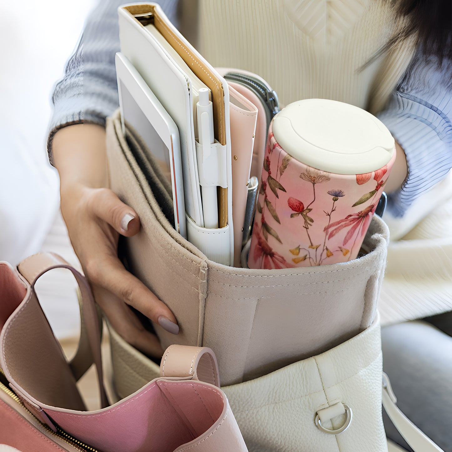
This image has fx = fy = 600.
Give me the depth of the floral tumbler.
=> 15.7 inches
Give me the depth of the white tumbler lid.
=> 16.3 inches
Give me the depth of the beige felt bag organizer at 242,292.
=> 16.7 inches
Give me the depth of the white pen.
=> 15.7 inches
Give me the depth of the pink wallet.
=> 16.8 inches
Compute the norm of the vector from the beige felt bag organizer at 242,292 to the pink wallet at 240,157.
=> 3.8 inches
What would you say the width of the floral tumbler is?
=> 3.3 inches
